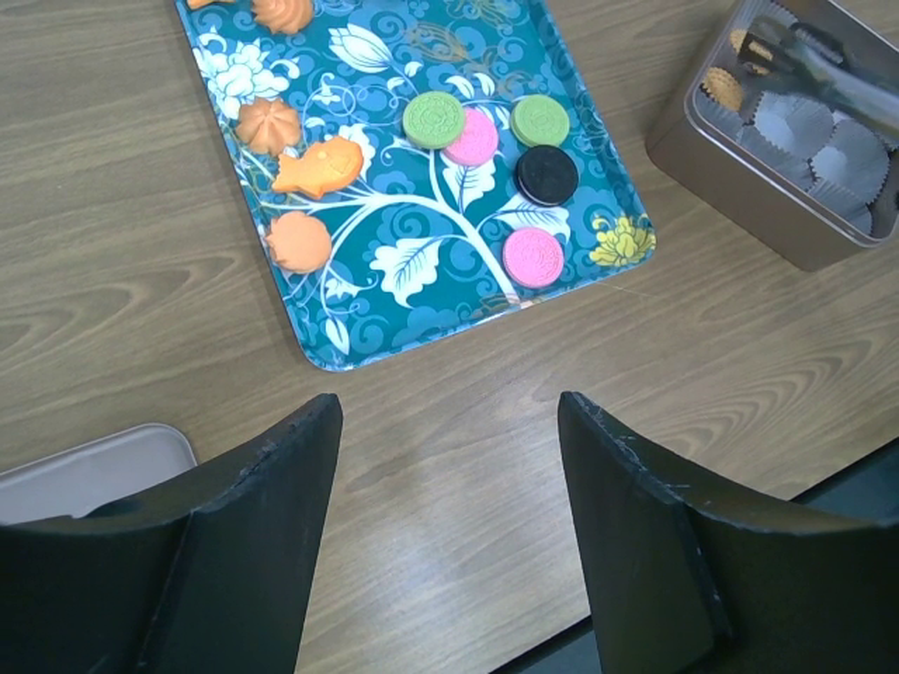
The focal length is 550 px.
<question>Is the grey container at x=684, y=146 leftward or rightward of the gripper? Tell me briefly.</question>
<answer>Right.</answer>
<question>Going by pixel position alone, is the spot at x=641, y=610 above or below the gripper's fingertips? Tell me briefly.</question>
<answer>In the photo, the spot at x=641, y=610 is below the gripper's fingertips.</answer>
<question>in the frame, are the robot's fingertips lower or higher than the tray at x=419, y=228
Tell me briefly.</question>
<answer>In the frame, the robot's fingertips appear lower than the tray at x=419, y=228.</answer>
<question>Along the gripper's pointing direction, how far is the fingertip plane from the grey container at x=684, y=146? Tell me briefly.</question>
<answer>0.288 m.</answer>
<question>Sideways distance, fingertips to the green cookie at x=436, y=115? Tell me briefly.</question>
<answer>Estimate: 0.010 m to the left.</answer>
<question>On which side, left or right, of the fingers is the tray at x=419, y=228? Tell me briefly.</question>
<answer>left</answer>
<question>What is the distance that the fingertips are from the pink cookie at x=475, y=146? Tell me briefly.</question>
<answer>0.291 m from the fingertips.</answer>
